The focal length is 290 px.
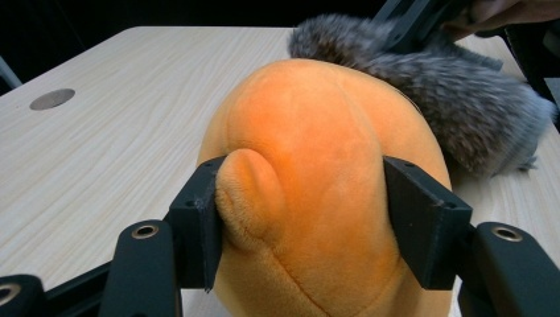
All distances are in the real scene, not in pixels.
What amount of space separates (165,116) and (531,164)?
31.7 cm

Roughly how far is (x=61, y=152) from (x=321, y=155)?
287mm

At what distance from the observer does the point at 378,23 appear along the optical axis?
0.162 m

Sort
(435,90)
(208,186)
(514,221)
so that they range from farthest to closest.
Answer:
(514,221), (435,90), (208,186)

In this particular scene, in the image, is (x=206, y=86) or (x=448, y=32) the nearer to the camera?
(x=448, y=32)

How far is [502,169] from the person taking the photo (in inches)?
6.01

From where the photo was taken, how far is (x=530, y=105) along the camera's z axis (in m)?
0.137

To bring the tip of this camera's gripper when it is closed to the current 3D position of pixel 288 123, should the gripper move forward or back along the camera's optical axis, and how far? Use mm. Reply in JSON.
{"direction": "back", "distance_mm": 28}

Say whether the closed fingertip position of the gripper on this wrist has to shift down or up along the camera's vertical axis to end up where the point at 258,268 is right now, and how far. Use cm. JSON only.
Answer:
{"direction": "down", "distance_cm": 2.4}

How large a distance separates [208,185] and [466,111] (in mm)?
135

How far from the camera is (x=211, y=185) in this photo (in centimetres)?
8.1

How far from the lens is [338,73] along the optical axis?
0.102 metres

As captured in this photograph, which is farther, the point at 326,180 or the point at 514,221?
the point at 514,221

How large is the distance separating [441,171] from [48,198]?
0.273 m

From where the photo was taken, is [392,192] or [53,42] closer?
[392,192]

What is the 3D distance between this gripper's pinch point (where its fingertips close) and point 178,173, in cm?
15.0

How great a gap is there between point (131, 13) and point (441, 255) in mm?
1322

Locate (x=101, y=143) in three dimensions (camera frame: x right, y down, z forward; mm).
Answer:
(-171, -15, 273)

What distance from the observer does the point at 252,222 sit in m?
0.079

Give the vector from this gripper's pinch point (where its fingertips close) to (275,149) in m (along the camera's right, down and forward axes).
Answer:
(-0.011, -0.010, -0.030)

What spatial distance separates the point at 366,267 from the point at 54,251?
0.678 ft

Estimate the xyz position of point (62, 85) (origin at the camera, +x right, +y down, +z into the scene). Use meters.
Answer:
(-0.288, -0.097, 0.376)

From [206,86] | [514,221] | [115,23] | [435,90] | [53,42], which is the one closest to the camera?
[435,90]

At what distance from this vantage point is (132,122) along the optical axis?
11.60 inches

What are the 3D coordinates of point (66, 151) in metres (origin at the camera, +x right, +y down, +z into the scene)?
(-0.202, -0.007, 0.269)

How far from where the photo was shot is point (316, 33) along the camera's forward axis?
0.524ft

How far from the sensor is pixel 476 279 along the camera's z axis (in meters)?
0.064
